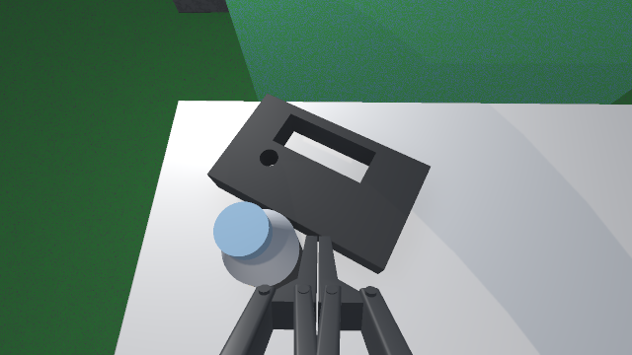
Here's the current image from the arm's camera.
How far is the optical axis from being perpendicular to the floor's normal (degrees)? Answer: 67°.
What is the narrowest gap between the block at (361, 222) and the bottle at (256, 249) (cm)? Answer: 1.4cm.
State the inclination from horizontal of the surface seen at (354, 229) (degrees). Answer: 0°.
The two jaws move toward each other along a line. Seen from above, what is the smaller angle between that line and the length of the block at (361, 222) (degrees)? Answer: 28°.
